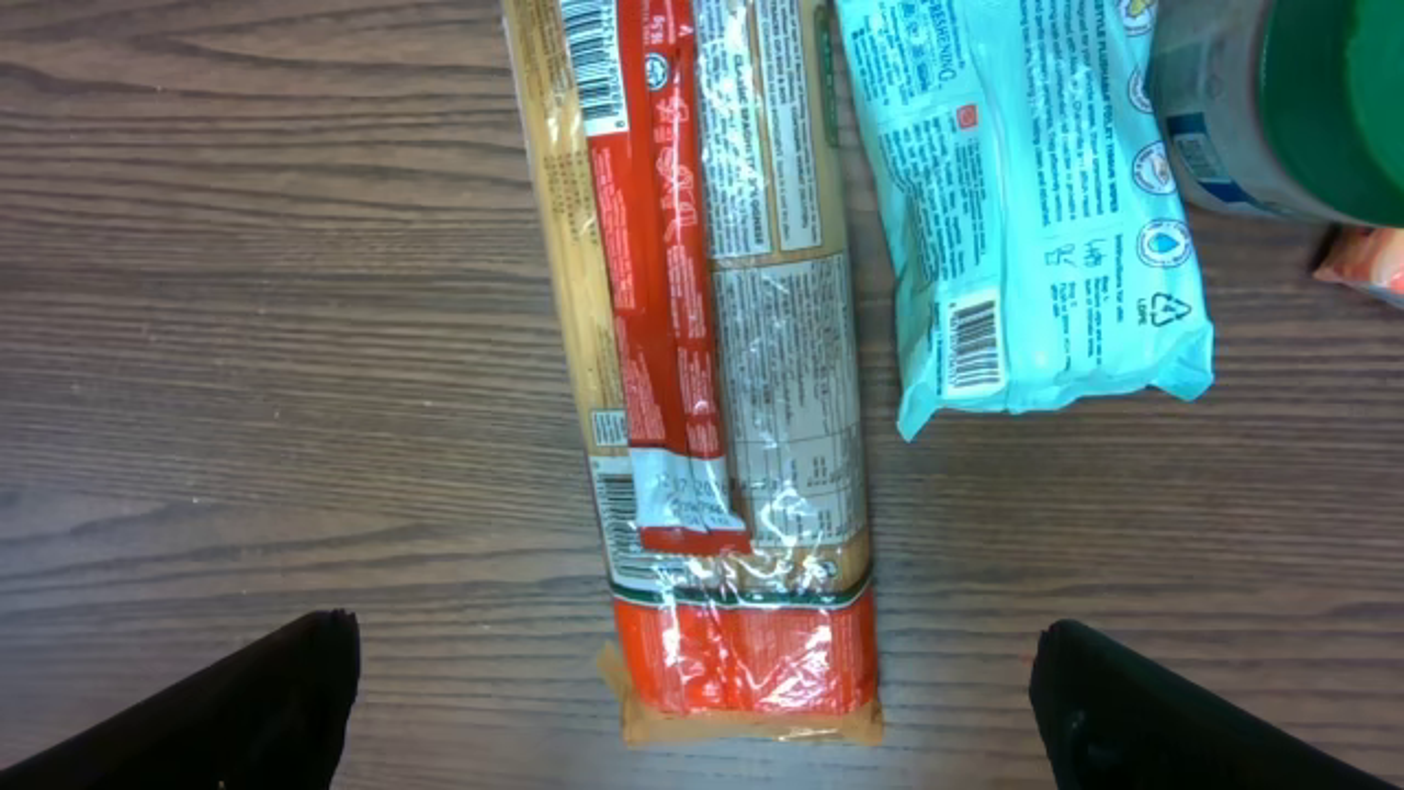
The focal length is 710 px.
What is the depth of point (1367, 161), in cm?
11.4
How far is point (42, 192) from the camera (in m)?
0.244
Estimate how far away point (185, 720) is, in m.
0.066
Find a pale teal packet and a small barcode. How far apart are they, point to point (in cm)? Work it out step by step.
Pale teal packet: pixel (1049, 292), depth ≈ 17.9 cm
Small barcode: pixel (972, 330), depth ≈ 18.8 cm
Difference across the image ≈ 1.9 cm
Depth difference = 18.8 - 17.9 = 0.9 cm
Distance = √(difference across the image² + depth difference²) = √(1.9² + 0.9²) = 2.1 cm
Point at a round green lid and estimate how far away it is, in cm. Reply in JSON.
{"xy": [1332, 44], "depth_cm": 11.1}
